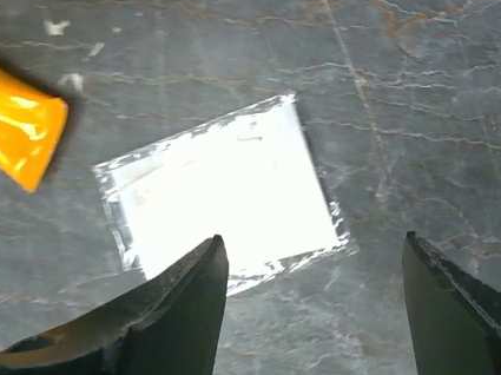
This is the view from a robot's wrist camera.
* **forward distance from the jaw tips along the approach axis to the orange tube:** 8.4 cm
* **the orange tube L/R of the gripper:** Left
